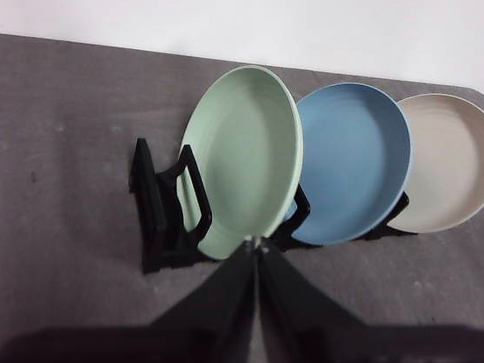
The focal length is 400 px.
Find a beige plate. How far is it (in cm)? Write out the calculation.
Position in the image: (457, 165)
Edge pixels: (443, 229), (453, 97)
Size in the image = sqrt((453 - 443)^2 + (229 - 97)^2) = 132 px
Physical size: about 18.1 cm
Depth = focal length * physical size / size in the image = 400 * 18.1 / 132 = 54.8 cm
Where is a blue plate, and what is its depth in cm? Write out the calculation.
Position in the image: (358, 143)
Edge pixels: (351, 239), (355, 83)
Size in the image = sqrt((355 - 351)^2 + (239 - 83)^2) = 156 px
Physical size: about 18.7 cm
Depth = focal length * physical size / size in the image = 400 * 18.7 / 156 = 47.9 cm
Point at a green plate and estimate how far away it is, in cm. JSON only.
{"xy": [243, 134], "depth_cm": 43.3}
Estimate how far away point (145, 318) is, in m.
0.38
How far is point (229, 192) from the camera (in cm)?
42.9
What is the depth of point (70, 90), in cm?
56.5
